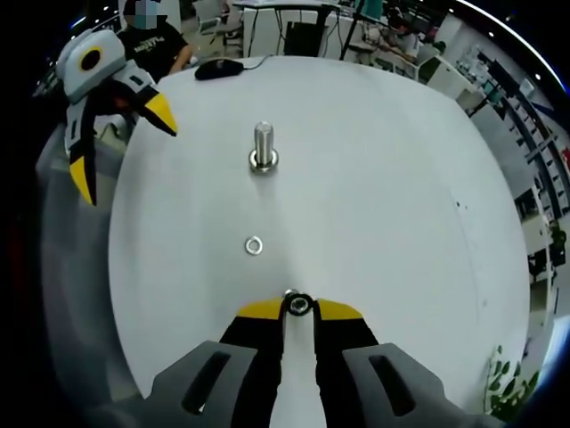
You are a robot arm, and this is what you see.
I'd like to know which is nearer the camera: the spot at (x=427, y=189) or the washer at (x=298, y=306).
the washer at (x=298, y=306)

